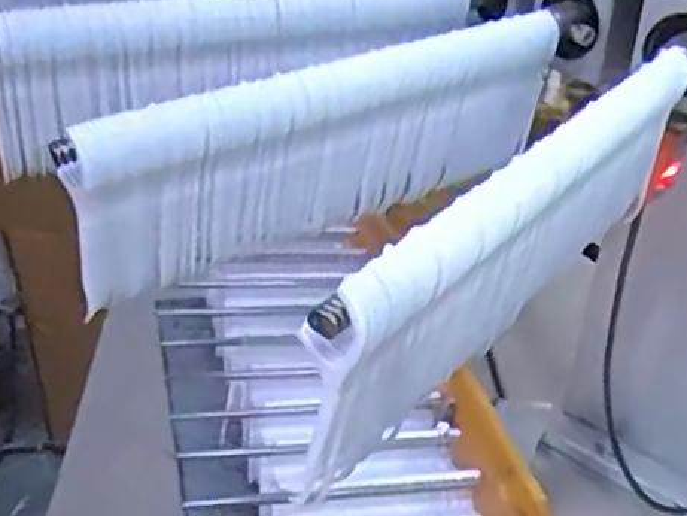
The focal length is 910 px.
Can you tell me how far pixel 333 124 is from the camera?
12.51 inches

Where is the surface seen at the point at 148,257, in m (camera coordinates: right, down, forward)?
(-0.065, 0.000, 0.302)

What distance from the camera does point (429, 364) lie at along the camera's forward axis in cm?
25.6

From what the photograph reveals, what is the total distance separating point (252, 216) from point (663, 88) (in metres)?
0.156

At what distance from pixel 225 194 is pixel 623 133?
0.136 metres

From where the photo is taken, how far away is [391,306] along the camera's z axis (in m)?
0.206

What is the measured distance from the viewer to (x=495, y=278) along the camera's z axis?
0.875ft

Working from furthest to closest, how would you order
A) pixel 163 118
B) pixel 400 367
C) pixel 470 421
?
pixel 470 421
pixel 163 118
pixel 400 367

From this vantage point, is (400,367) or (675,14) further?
(675,14)

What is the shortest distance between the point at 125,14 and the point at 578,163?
0.615 feet

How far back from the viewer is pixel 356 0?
0.392 metres

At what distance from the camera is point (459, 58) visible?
1.144 ft

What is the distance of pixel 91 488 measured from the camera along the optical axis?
0.601 metres

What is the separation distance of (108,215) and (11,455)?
1592 mm

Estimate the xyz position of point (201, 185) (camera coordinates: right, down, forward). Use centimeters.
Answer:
(-4.6, -2.4, 29.6)

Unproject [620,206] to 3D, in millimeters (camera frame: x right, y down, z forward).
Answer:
(108, -20, 355)

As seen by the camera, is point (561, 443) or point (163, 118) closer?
point (163, 118)

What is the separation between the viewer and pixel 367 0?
1.291ft

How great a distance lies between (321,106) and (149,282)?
0.276ft

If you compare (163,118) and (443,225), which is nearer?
(443,225)

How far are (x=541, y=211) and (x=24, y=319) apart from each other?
175.4cm

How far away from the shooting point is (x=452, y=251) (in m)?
0.226

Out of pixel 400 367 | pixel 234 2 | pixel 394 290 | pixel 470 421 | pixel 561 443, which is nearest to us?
pixel 394 290
